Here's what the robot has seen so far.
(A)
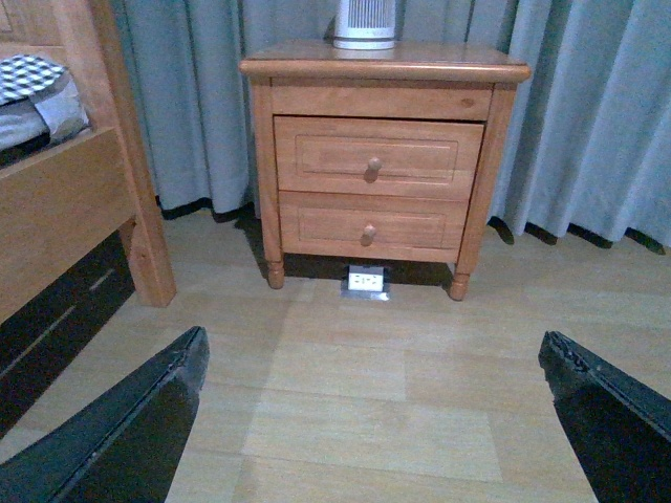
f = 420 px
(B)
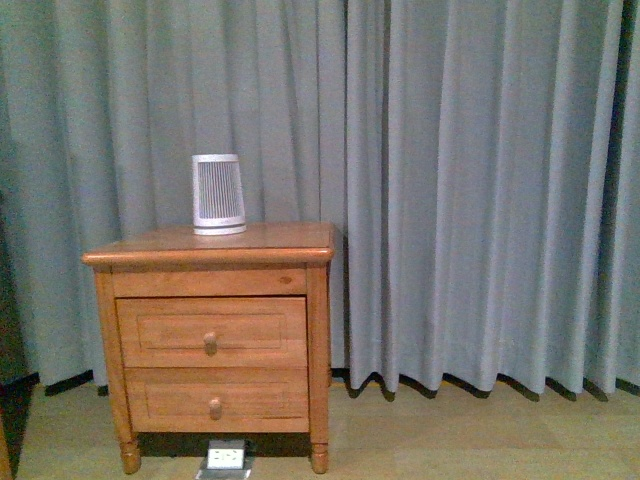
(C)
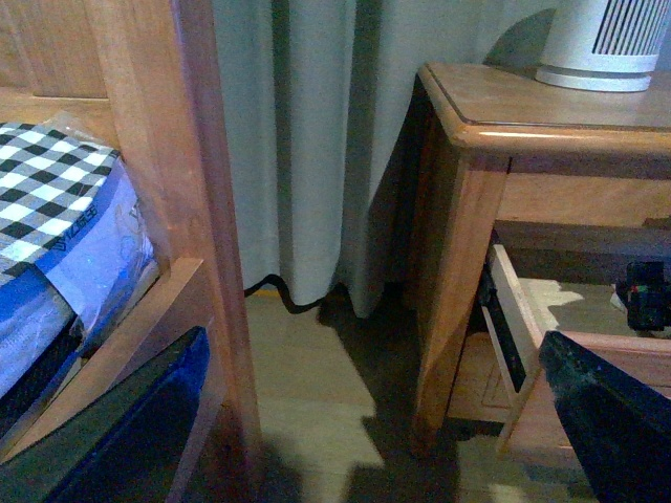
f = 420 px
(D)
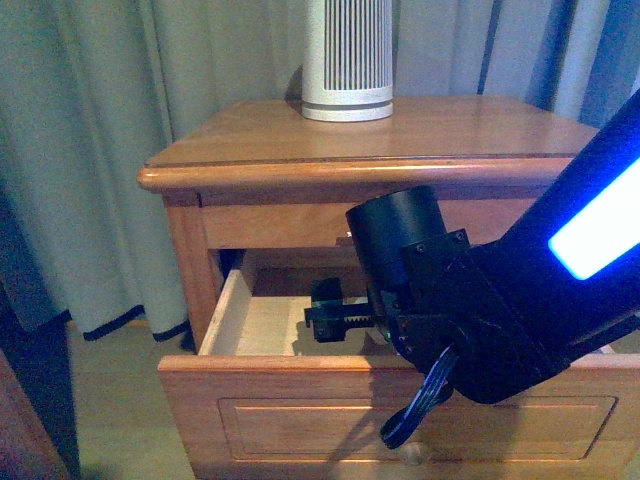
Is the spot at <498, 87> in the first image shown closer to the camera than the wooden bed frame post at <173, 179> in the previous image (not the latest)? Nope
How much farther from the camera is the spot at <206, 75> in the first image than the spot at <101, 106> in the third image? 717 millimeters
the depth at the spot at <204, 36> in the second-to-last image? Approx. 288 millimeters
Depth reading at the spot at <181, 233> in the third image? Approx. 330 millimeters
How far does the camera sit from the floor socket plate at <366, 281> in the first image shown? Approx. 973 millimeters
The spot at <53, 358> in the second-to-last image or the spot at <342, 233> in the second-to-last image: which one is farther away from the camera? The spot at <342, 233> in the second-to-last image
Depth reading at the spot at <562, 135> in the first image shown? Approx. 1038 millimeters
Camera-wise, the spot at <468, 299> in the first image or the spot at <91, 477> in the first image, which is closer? The spot at <91, 477> in the first image
